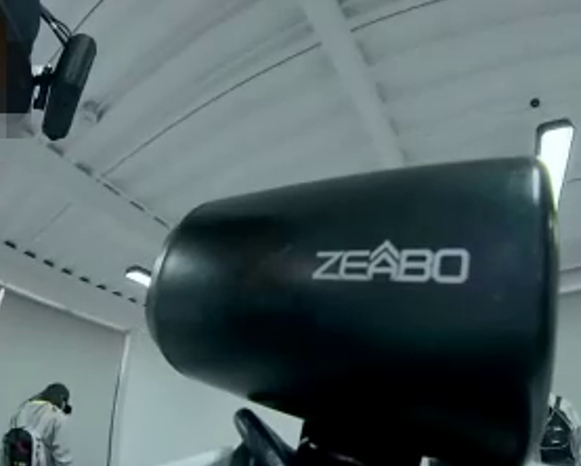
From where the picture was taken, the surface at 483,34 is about 49.9 inches away.
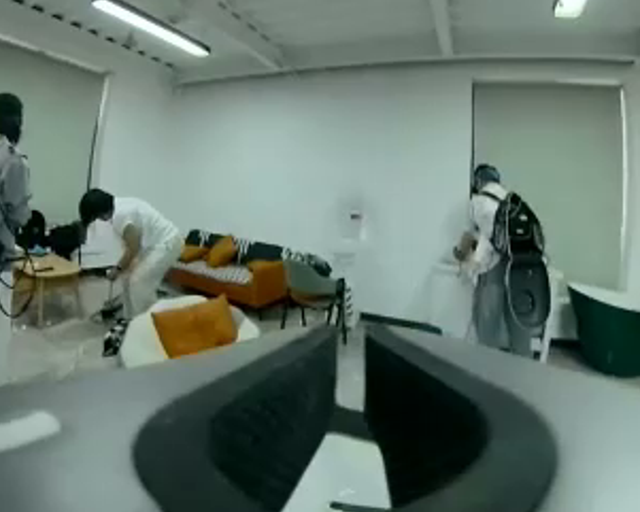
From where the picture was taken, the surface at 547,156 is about 100.7 inches away.
